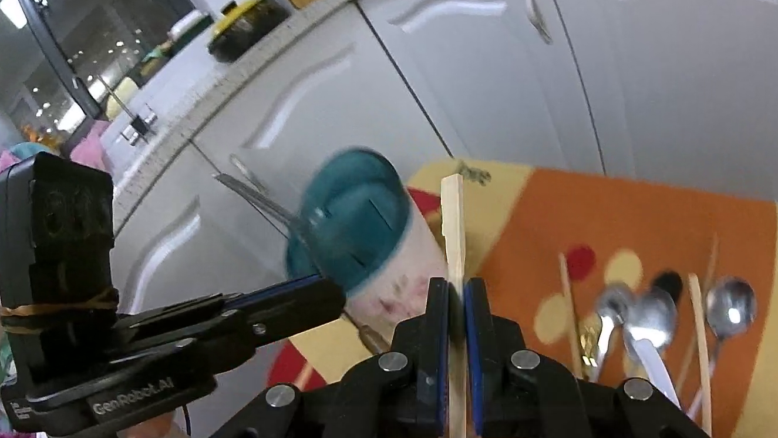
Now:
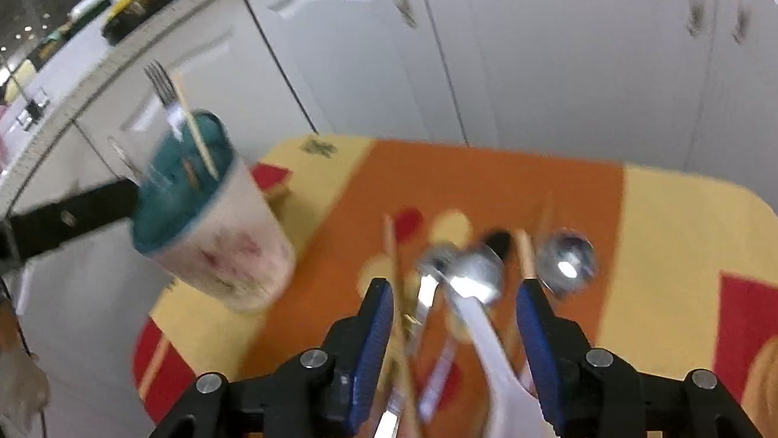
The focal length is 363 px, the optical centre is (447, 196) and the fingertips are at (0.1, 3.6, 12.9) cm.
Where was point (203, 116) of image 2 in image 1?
[365, 153]
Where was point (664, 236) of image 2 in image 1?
out of view
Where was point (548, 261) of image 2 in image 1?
[718, 307]
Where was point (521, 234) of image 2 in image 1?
[691, 278]
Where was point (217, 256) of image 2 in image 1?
[394, 304]
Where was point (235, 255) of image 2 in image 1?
[411, 300]
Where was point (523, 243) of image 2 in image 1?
[694, 287]
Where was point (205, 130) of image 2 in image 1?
[369, 168]
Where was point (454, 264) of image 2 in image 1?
[630, 307]
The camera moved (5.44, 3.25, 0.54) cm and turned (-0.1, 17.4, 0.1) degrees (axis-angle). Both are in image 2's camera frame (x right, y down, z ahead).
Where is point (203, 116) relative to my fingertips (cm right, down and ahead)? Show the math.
Same point in image 1: (365, 153)
Lens distortion: too large to triangulate
Estimated depth ≈ 24.5 cm
Right of the camera ≈ -20.2 cm
Down from the camera ≈ -6.7 cm
From the fingertips = (right, down, depth) - fingertips = (-20.2, -6.7, 24.5) - (0.1, 3.6, 12.9) = (-20.3, -10.3, 11.6) cm
Between the fingers? no
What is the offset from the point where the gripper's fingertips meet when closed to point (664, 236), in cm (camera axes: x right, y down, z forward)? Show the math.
Same point in image 1: out of view, so can't triangulate
Estimated depth ≈ 23.6 cm
Right of the camera ≈ 16.3 cm
Down from the camera ≈ 3.0 cm
From the fingertips = (right, down, depth) - fingertips = (16.3, 3.0, 23.6) - (0.1, 3.6, 12.9) = (16.2, -0.6, 10.7) cm
Between the fingers? no
